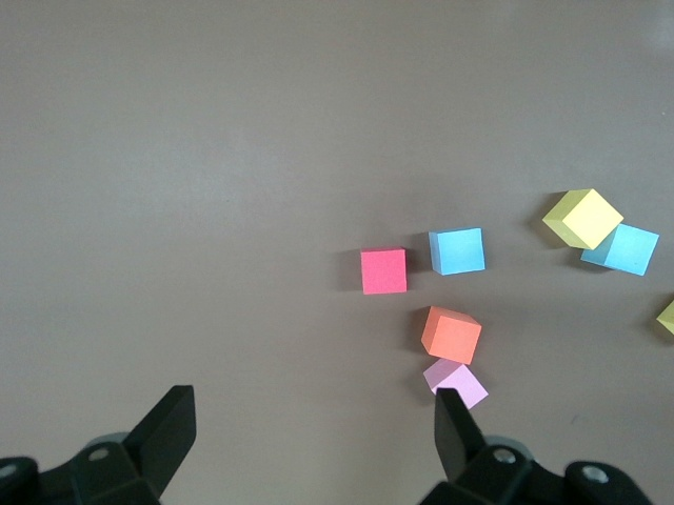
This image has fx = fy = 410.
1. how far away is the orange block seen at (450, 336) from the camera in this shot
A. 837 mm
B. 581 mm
B.
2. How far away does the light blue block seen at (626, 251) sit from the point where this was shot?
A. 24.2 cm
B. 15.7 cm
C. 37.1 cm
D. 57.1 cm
D.
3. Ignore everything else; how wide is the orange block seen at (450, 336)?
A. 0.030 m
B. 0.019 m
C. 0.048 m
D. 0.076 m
D.
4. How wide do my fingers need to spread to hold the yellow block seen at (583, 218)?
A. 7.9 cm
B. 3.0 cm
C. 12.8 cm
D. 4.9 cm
A.
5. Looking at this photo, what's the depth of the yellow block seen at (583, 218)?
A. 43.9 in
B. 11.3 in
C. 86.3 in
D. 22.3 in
D.
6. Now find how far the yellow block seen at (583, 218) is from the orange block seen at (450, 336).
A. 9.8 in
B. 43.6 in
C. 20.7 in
A.
